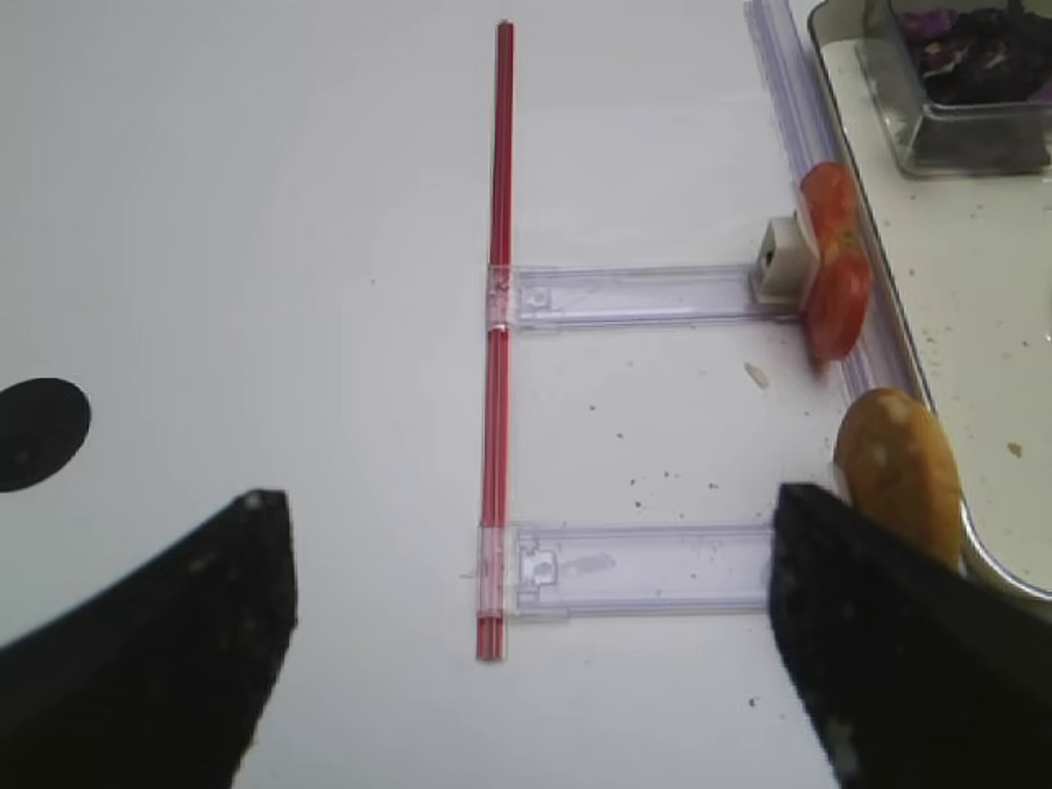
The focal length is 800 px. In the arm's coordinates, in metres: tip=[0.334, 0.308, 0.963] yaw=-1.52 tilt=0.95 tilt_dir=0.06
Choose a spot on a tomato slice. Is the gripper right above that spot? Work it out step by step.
Tomato slice: pixel (834, 313)
Where the gripper would land: (537, 743)
Gap right in the picture ~ 0.130 m
Gap up in the picture ~ 0.159 m
Picture right, in the arm's axes = (cos(yaw), sin(yaw)) = (cos(-1.52), sin(-1.52)) = (0.051, -0.999)
Picture up, in the arm's axes = (-sin(yaw), cos(yaw)) = (0.999, 0.051)
Move = gap right * picture right + gap up * picture up = 0.130 * (0.051, -0.999) + 0.159 * (0.999, 0.051) = (0.165, -0.122) m
New position = tip + move = (0.334, 0.308) + (0.165, -0.122) = (0.499, 0.186) m
Length of the move = sqrt(0.165**2 + (-0.122)**2) = 0.205 m
Lined up (within 0.02 m)? 0.205 >= 0.02, so no
